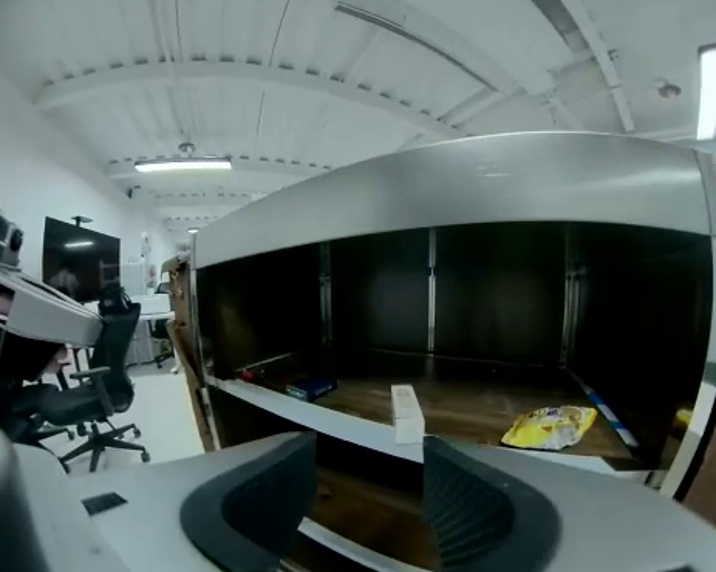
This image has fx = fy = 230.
### Is the small blue box less than 20 cm from the camera? Write 1 for yes and 0 for no. Don't guess: give "none" if it isn't shown.
0

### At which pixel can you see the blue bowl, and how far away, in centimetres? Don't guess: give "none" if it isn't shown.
none

### Estimate the distance that separates the spot at (x=201, y=195) and the spot at (x=444, y=393). I need it in centimetres. No need to be exact.
483

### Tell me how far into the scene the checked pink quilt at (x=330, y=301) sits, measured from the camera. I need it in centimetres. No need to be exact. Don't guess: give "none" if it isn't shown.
none

### How far back from the lens is the spot at (x=464, y=413) (centimetres)? No need to be exact.
27

